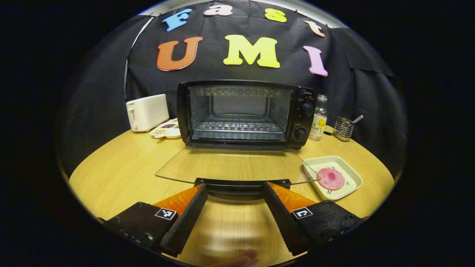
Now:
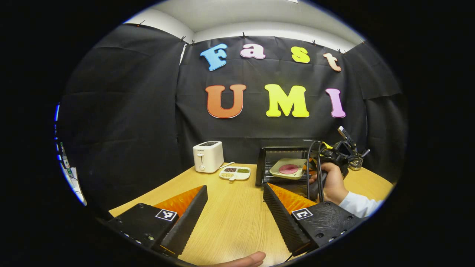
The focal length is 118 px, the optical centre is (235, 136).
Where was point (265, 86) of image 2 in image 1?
[226, 37]
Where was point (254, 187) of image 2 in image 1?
[180, 149]
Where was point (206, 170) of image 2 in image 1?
[139, 127]
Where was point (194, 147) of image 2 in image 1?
[129, 104]
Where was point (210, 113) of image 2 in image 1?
[159, 67]
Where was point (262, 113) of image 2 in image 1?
[218, 61]
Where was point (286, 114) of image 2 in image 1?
[249, 62]
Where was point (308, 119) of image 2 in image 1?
[278, 71]
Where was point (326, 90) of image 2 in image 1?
[304, 47]
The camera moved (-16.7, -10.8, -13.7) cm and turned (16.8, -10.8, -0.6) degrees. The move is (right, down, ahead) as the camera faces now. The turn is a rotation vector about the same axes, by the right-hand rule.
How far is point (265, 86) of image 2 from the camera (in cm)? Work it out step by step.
Same point in image 1: (226, 37)
Lens distortion: too large to triangulate
Depth ≈ 77.5 cm
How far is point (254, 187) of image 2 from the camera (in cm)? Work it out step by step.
Same point in image 1: (180, 149)
Lens distortion: too large to triangulate
Depth ≈ 43.1 cm
